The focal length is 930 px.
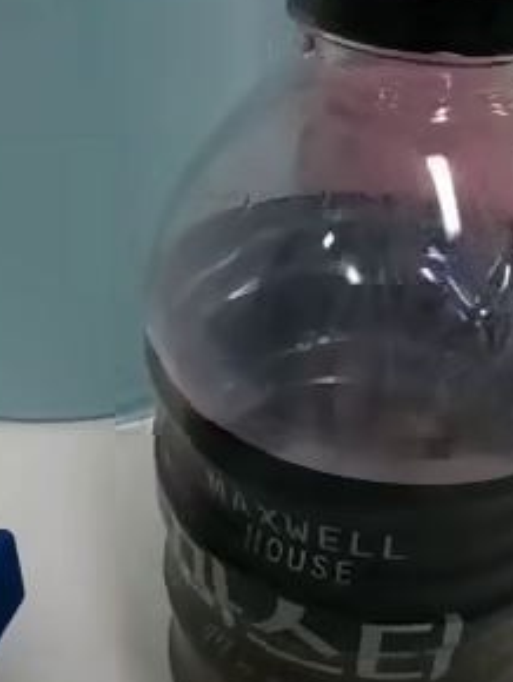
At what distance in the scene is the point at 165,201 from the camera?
0.830 ft

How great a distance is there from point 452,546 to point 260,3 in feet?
0.569

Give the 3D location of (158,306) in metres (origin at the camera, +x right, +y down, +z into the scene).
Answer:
(-0.012, -0.004, 0.120)

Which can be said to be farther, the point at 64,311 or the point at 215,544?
the point at 64,311

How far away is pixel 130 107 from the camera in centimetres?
23.4

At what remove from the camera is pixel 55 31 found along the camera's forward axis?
0.219 metres

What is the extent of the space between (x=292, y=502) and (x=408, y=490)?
0.014m

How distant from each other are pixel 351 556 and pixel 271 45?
0.577 feet

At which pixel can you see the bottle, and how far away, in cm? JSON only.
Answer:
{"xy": [391, 426], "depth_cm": 10.2}

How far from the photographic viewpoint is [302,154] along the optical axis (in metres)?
0.105

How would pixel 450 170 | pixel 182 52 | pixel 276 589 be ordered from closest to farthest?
pixel 450 170, pixel 276 589, pixel 182 52

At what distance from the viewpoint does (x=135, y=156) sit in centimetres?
24.3

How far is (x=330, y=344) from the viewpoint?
103 millimetres

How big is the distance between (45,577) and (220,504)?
0.456ft

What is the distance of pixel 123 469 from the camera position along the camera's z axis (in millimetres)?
276

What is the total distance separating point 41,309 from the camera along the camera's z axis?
265 millimetres

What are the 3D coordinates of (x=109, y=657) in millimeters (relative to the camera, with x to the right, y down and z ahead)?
(-34, 73, 225)

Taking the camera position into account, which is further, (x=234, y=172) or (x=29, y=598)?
(x=29, y=598)
